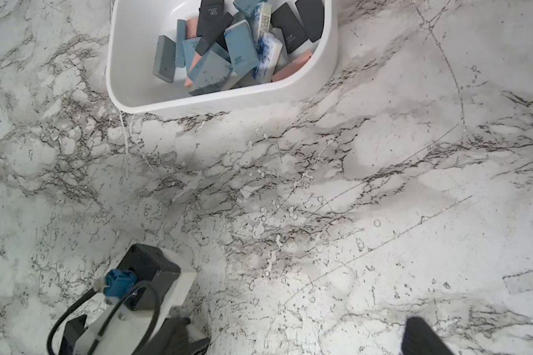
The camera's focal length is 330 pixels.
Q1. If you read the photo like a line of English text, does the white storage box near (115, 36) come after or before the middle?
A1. Before.

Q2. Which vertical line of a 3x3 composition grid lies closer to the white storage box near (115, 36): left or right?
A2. Left.

